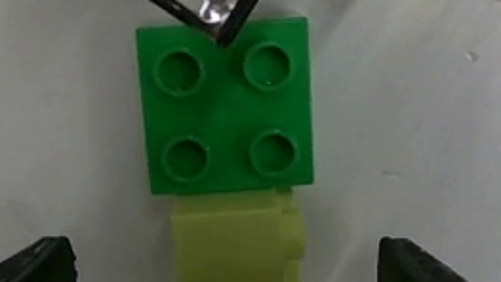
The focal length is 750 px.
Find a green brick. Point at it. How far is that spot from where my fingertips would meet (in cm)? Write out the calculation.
Where the fingertips would meet: pixel (219, 254), depth: about 14.9 cm
Green brick: pixel (225, 109), depth: about 13.6 cm
Forward = object depth - fingertip depth = 13.6 - 14.9 = -1.3 cm
Right of the fingertips: about 0.2 cm
Down from the fingertips: about -2.8 cm
Straight-line distance = sqrt(forward^2 + right^2 + down^2) = sqrt((-1.3)^2 + 0.2^2 + (-2.8)^2) = 3.1 cm
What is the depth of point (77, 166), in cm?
15.8
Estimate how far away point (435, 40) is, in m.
0.154
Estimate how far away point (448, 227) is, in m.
0.165
